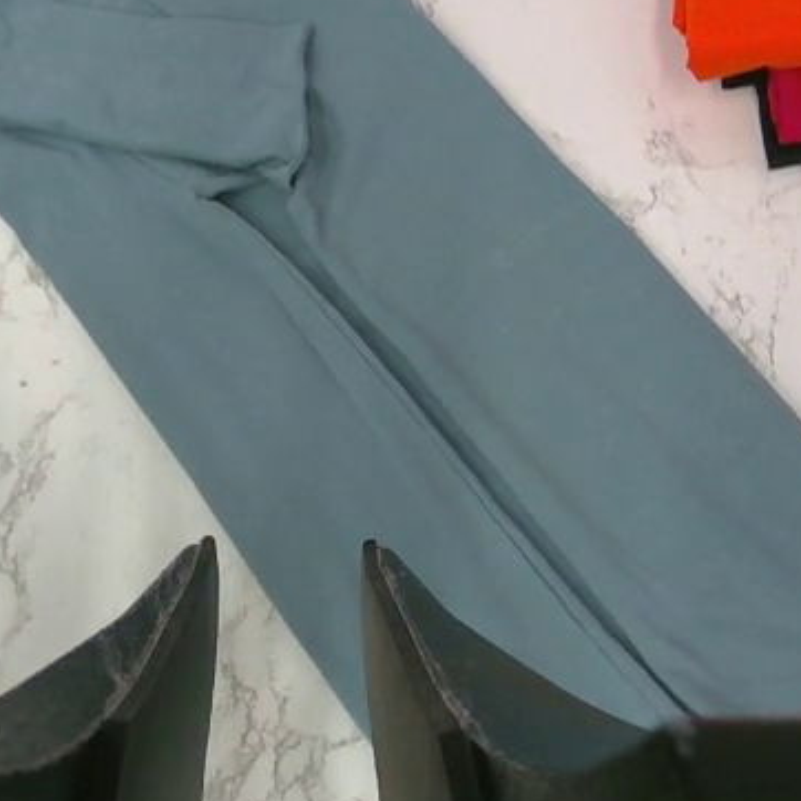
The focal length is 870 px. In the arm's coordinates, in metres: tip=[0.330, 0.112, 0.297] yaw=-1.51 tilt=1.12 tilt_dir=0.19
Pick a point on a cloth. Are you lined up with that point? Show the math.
Cloth: pixel (377, 319)
Spot straight below the gripper: (443, 623)
Gap right in the image ≈ -0.026 m
Gap up in the image ≈ 0.154 m
Image right, in the arm's axes = (cos(yaw), sin(yaw)) = (cos(-1.51), sin(-1.51)) = (0.061, -0.998)
Image up, in the arm's axes = (-sin(yaw), cos(yaw)) = (0.998, 0.061)
Move = gap right × image right + gap up × image up = -0.026 × (0.061, -0.998) + 0.154 × (0.998, 0.061) = (0.152, 0.035) m
New position = tip + move = (0.330, 0.112) + (0.152, 0.035) = (0.482, 0.147) m
Distance to move = √(0.152² + 0.035²) = 0.156 m
Lined up (within 0.02 m)? 0.156 ≥ 0.02, so no
